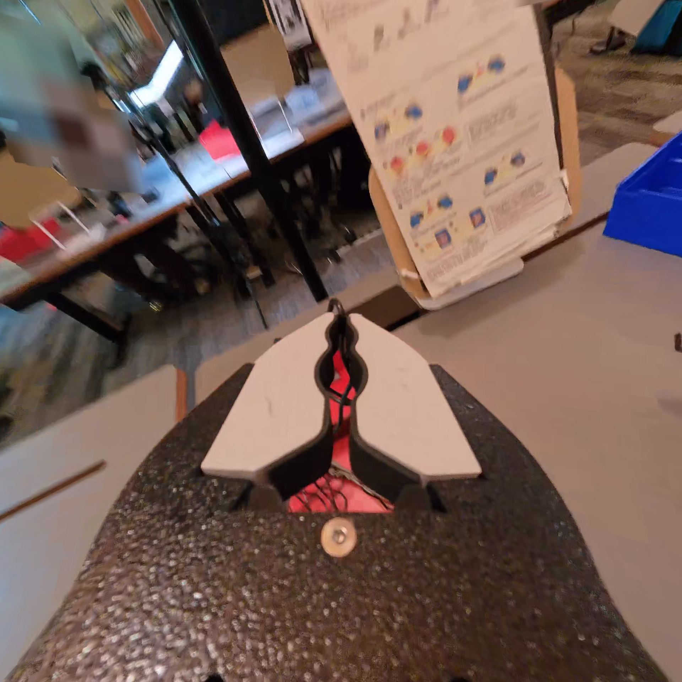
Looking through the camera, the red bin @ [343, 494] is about 415 millimeters away.
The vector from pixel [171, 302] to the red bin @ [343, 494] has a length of 2266 millimeters.
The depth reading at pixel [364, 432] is 72 millimeters.
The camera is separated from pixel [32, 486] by 568 millimeters.
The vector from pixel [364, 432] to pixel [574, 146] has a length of 626 millimeters.
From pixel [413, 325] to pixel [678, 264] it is 455 millimeters.
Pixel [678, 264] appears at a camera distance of 494 millimeters.
